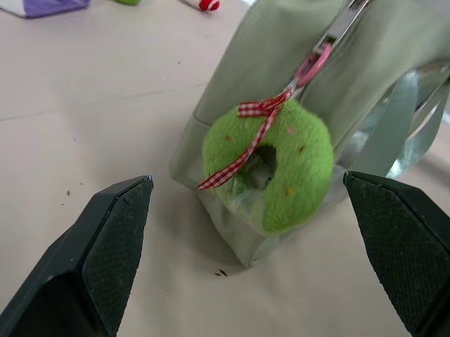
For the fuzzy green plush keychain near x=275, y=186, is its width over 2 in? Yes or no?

Yes.

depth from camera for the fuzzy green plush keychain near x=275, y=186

The distance between the lens and the fuzzy green plush keychain near x=275, y=186 is 4.7 in.

